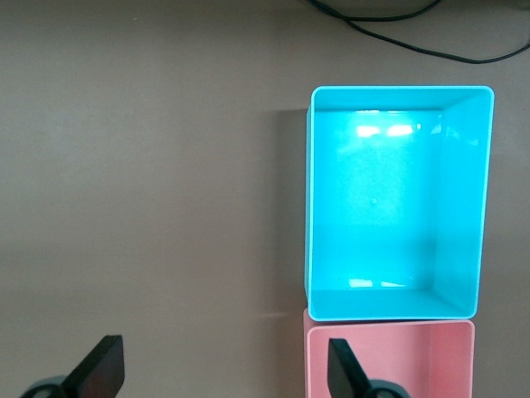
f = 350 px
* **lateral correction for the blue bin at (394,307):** right
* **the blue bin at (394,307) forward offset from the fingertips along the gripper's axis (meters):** 0.342
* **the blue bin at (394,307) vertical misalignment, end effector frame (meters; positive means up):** -0.113
